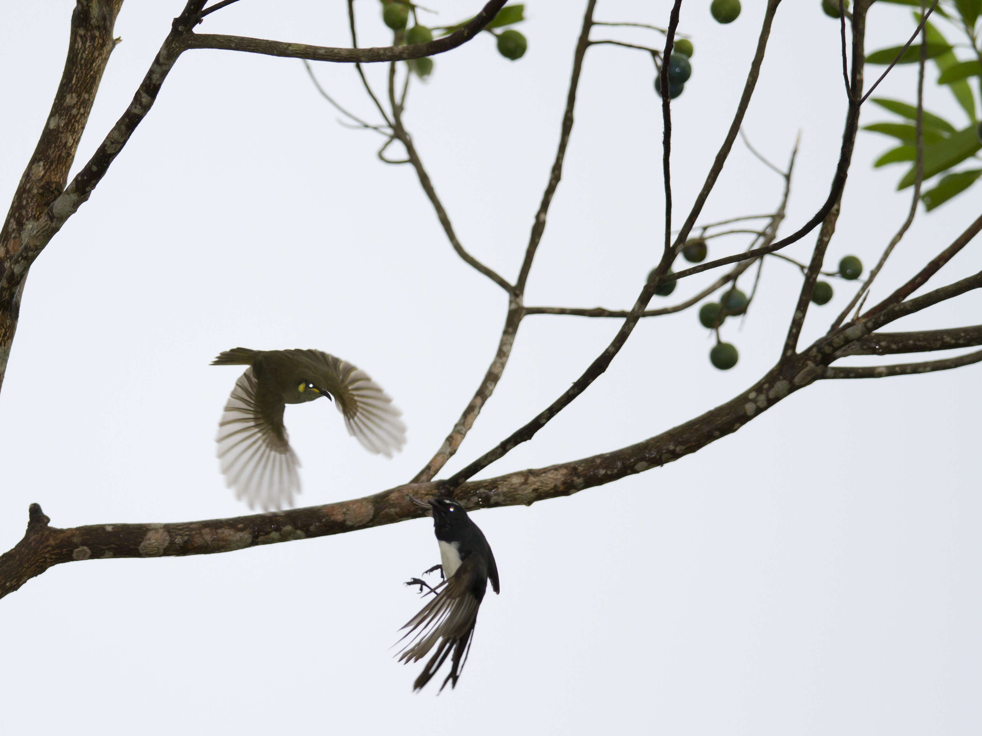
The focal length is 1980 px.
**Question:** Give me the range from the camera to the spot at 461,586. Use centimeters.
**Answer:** approx. 129.3 centimeters

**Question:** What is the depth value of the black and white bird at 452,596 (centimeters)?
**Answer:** approx. 129.2 centimeters

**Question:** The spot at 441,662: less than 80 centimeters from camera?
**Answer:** no

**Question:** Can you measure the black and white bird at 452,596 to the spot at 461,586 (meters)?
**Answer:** approx. 0.009 meters

